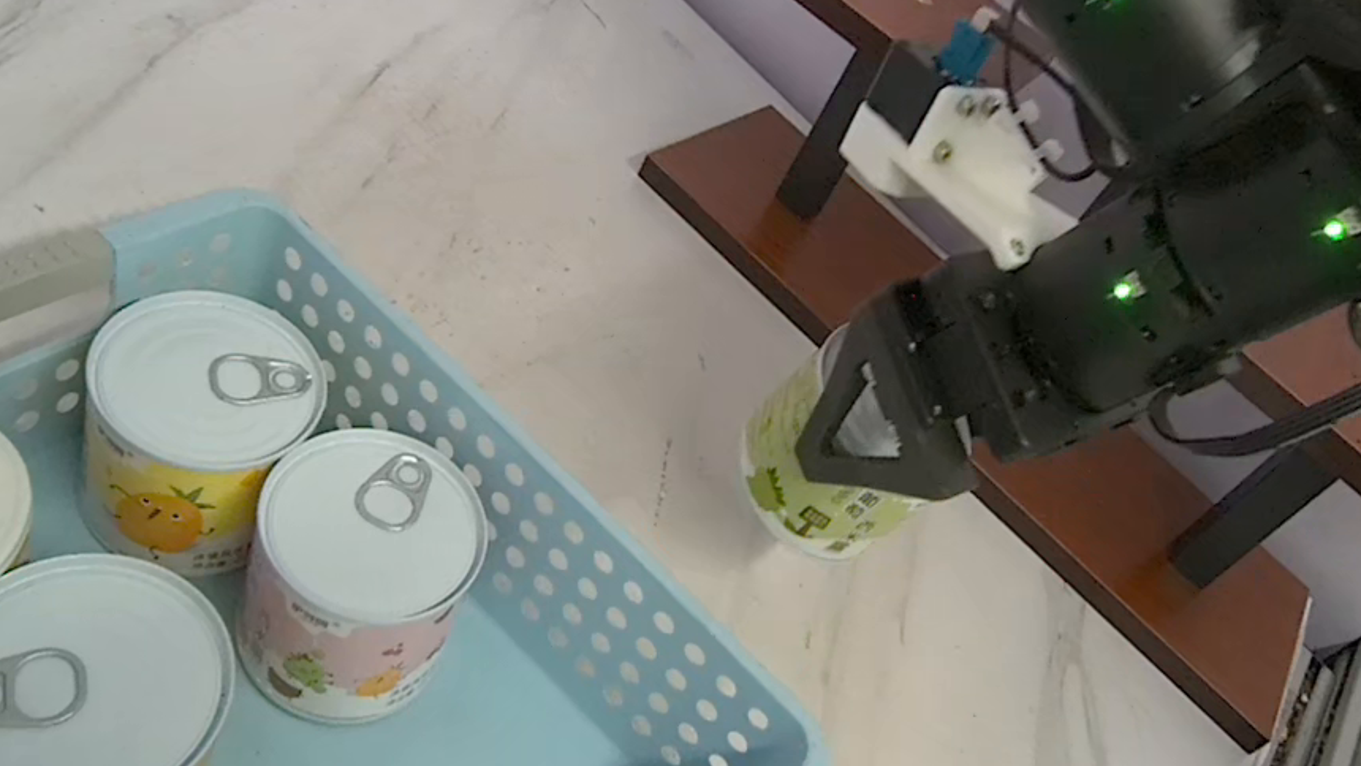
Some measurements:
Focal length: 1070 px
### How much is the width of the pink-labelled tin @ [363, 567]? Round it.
about 0.07 meters

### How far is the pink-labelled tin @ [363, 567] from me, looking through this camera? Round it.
about 0.35 meters

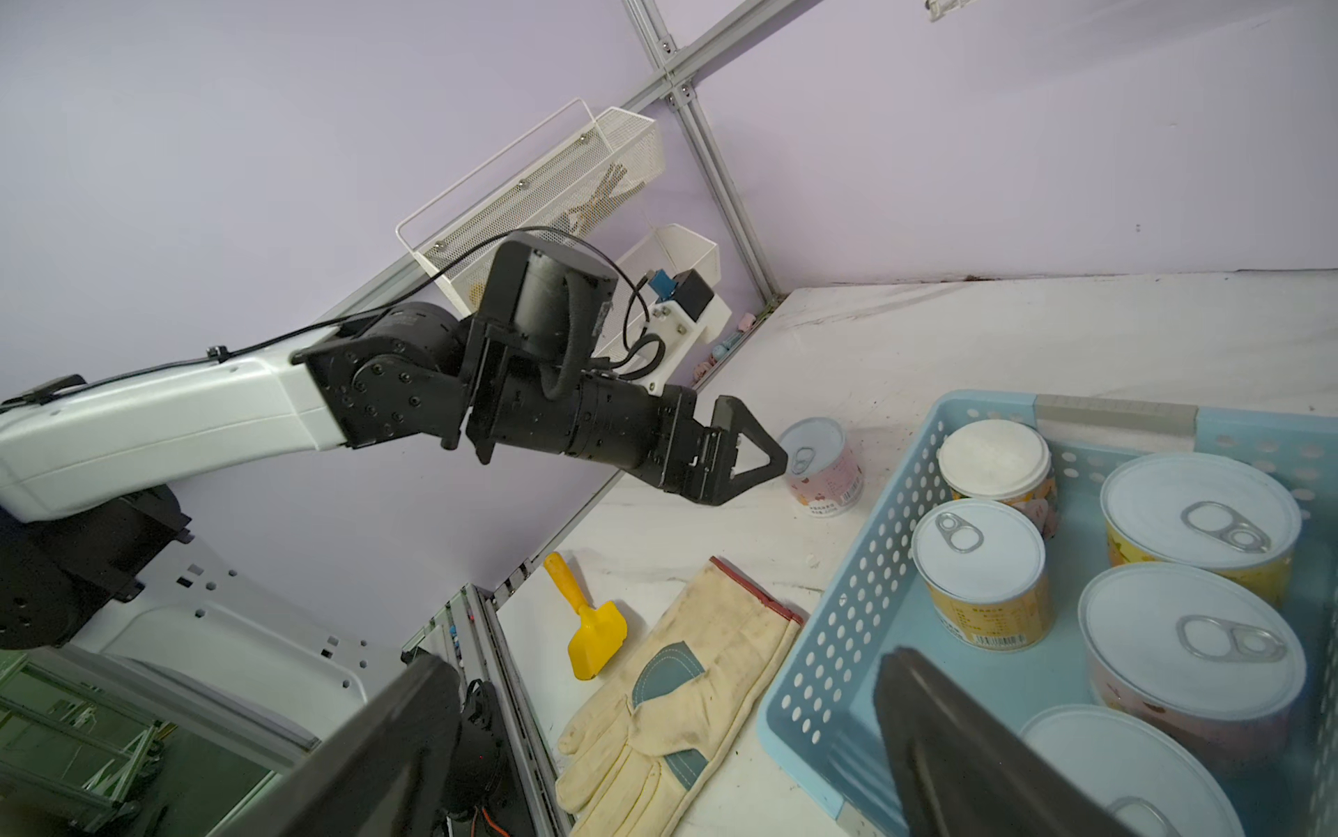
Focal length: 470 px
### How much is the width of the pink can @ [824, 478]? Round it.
about 0.07 meters

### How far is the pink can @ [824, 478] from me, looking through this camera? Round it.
about 0.44 meters

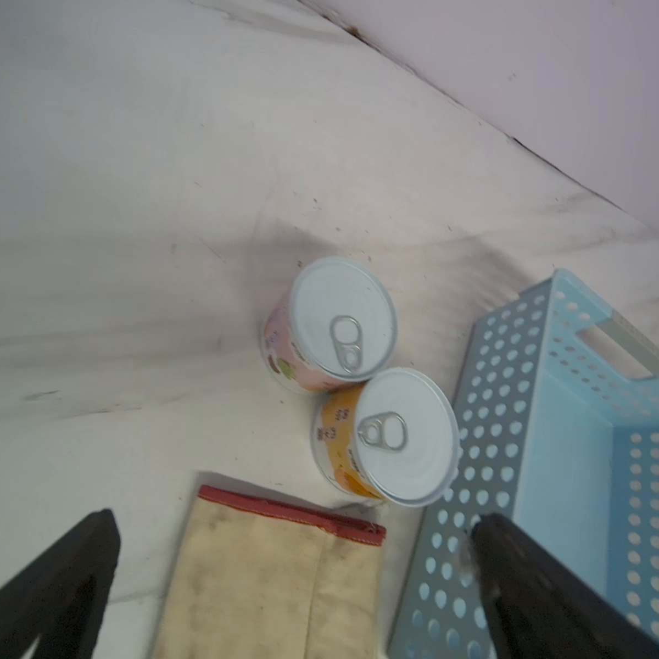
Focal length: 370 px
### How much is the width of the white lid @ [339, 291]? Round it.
about 0.07 meters

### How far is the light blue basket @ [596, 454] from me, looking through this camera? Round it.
about 0.36 meters

